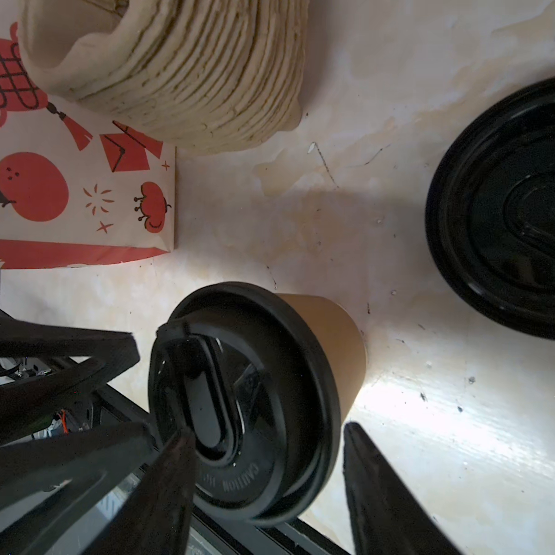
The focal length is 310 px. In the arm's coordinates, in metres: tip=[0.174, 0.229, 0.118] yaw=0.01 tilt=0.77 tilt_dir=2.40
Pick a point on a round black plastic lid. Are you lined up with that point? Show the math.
Round black plastic lid: at (243, 398)
Where the gripper would land, going straight down: (282, 436)
Offset right in the image ≈ -0.015 m
Offset up in the image ≈ 0.008 m
Image right, in the arm's axes = (cos(yaw), sin(yaw)) = (cos(0.01), sin(0.01)) = (1.000, 0.010)
Image up, in the arm's axes = (-sin(yaw), cos(yaw)) = (-0.010, 1.000)
Move = offset right * image right + offset up * image up = -0.015 * (1.000, 0.010) + 0.008 * (-0.010, 1.000) = (-0.015, 0.008) m
New position = tip + move = (0.174, 0.229) + (-0.015, 0.008) = (0.159, 0.237) m
Distance to move = sqrt((-0.015)^2 + 0.008^2) = 0.017 m
Lined up (within 0.02 m)? 0.017 < 0.02, so yes
